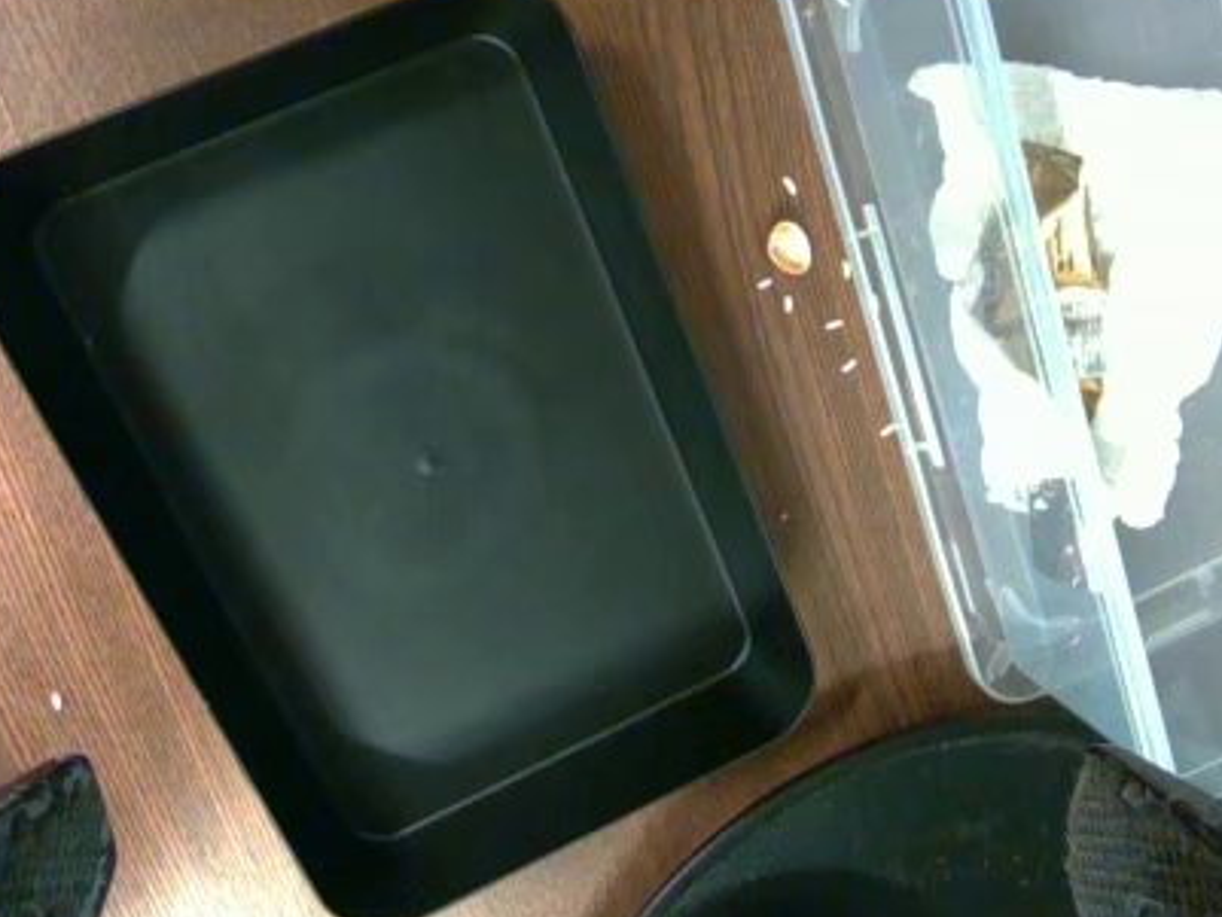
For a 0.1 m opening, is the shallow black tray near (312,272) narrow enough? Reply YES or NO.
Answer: NO.
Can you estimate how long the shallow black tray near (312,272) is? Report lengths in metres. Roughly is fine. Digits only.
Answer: 0.28
